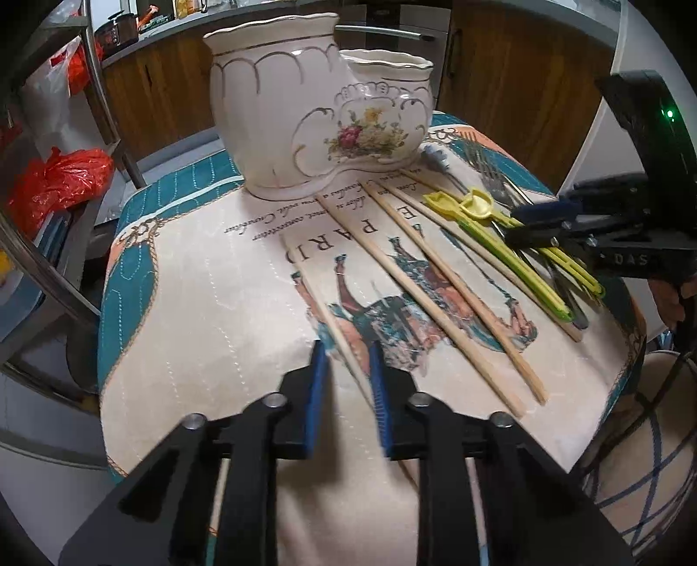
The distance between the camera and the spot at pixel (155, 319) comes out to 13.4 centimetres.
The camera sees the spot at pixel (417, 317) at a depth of 14.0 centimetres.
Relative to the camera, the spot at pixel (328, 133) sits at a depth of 15.2 centimetres.
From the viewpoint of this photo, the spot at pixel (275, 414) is 6.8 centimetres away.
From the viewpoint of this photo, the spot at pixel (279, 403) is 7.2 centimetres away.
